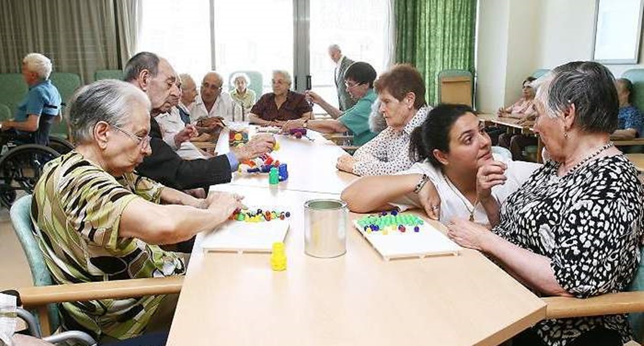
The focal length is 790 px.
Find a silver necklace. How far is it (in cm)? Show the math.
Position in the image: (590, 157)
Edges: (563, 175), (612, 142)
Apparent span = √((612 - 563)² + (175 - 142)²) = 59 px
Actual span ≈ 16.0 cm
Distance = focal length × actual span / apparent span = 790 × 16.0 / 59 = 214.2 cm
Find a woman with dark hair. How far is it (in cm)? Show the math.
Position in the image: (444, 172)
Edges: (342, 195), (535, 164)
Apparent span = √((535 - 342)² + (195 - 164)²) = 195 px
Actual span ≈ 62.8 cm
Distance = focal length × actual span / apparent span = 790 × 62.8 / 195 = 254.4 cm
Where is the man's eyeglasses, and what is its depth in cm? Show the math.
Position in the image: (136, 138)
Edges: (109, 124), (149, 144)
Apparent span = √((149 - 109)² + (144 - 124)²) = 45 px
Actual span ≈ 13.0 cm
Distance = focal length × actual span / apparent span = 790 × 13.0 / 45 = 228.2 cm
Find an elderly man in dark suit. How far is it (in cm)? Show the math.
Position in the image: (162, 153)
Edges: (127, 62), (219, 183)
Apparent span = √((219 - 127)² + (183 - 62)²) = 152 px
Actual span ≈ 57.9 cm
Distance = focal length × actual span / apparent span = 790 × 57.9 / 152 = 300.9 cm
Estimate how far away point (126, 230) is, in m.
2.007
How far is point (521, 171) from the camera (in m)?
2.616
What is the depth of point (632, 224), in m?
2.006
